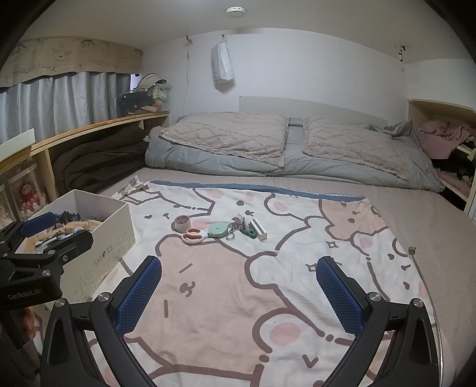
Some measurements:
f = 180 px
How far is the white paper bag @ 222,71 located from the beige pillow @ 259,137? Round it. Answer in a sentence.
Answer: A straight line from the white paper bag @ 222,71 to the beige pillow @ 259,137 would be 0.55 metres long.
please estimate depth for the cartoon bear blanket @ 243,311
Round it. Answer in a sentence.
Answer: From the lens, the cartoon bear blanket @ 243,311 is about 0.26 metres away.
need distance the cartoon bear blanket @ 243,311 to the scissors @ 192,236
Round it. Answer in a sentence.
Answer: Taking depth into account, the cartoon bear blanket @ 243,311 and the scissors @ 192,236 are 0.24 metres apart.
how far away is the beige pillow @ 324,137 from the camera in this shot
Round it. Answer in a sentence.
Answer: The beige pillow @ 324,137 has a depth from the camera of 0.87 metres.
